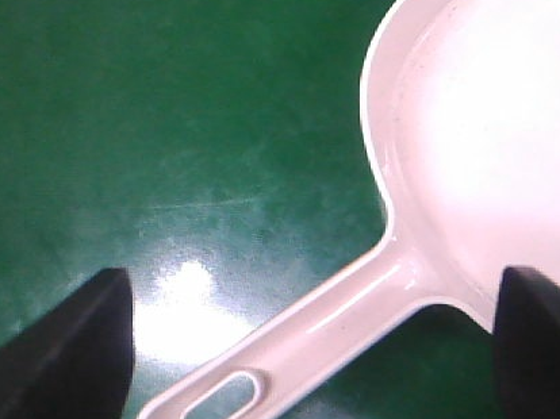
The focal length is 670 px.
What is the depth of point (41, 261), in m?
0.36
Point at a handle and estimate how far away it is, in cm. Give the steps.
Location: (288, 356)
Edges: (252, 333), (301, 397)
Span in the image = √((301 − 252)² + (397 − 333)²) = 81 px
Real span ≈ 2.9 cm
Distance = focal length × real span ÷ span in the image = 670 × 2.9 ÷ 81 = 24.0 cm
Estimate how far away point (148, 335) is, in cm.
34.3
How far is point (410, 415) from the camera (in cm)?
31.4
